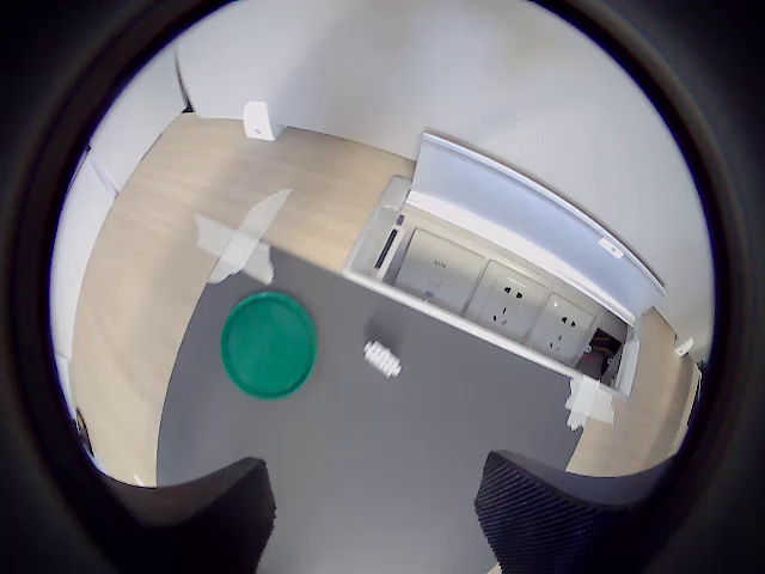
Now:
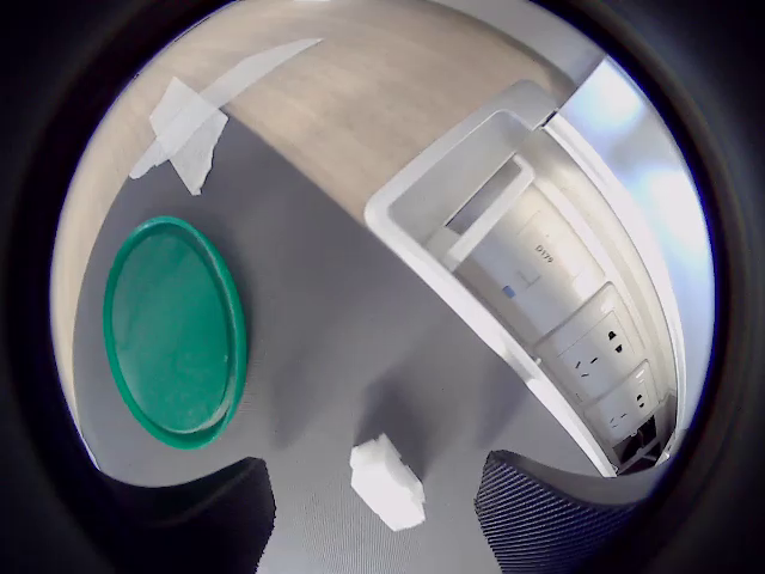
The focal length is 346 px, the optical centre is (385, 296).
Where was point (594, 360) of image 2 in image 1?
[504, 310]
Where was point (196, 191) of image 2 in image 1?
[268, 283]
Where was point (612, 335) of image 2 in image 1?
[508, 289]
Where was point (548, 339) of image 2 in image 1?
[466, 310]
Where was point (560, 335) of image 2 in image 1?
[473, 304]
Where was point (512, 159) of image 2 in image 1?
[393, 228]
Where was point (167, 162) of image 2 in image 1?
[241, 271]
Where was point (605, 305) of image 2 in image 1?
[493, 274]
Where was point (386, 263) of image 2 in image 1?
[356, 285]
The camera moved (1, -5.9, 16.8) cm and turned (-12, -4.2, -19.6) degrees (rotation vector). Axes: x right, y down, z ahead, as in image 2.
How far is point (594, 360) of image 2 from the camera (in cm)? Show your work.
In image 1: (504, 310)
Lens distortion: too large to triangulate
Depth by eye ~ 19.9 cm
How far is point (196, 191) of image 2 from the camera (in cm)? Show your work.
In image 1: (268, 283)
Lens distortion: too large to triangulate
Depth by eye ~ 9.6 cm
